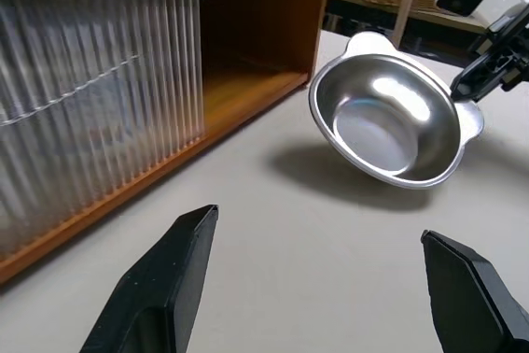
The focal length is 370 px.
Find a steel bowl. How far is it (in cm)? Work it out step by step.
Pixel: (382, 109)
Endpoints: (324, 67), (456, 164)
Size in the image = √((456 − 324)² + (164 − 67)²) = 164 px
Actual size ≈ 13.9 cm
Depth = focal length × actual size ÷ size in the image = 370 × 13.9 ÷ 164 = 31.4 cm
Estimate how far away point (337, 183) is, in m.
0.329
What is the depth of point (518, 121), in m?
0.490
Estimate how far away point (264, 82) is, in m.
0.424
